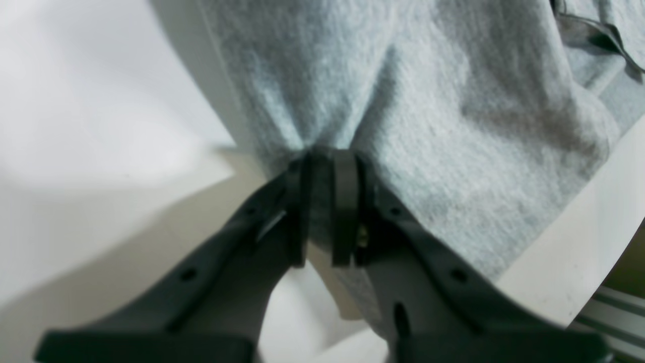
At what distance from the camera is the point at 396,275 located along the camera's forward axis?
0.079m

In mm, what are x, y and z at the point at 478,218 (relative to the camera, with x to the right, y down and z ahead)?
(82, 19, 149)

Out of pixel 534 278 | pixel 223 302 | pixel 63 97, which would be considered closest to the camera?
pixel 223 302

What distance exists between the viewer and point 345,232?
0.091 m

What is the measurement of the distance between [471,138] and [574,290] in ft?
0.531

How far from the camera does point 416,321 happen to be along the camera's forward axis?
0.224 ft

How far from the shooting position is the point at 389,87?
129 mm

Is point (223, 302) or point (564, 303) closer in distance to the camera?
point (223, 302)

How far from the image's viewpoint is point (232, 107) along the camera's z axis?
10.6 cm

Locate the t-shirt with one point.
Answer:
[428,101]

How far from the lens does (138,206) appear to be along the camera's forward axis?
10.1 cm

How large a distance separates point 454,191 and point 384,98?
0.061 m

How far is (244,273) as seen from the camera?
0.074 meters

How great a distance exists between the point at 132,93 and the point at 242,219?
6.4cm

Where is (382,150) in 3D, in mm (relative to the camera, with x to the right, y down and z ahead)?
(26, -16, 129)

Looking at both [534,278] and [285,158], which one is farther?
[534,278]

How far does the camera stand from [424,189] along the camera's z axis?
0.137 metres

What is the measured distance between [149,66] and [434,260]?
0.113 m
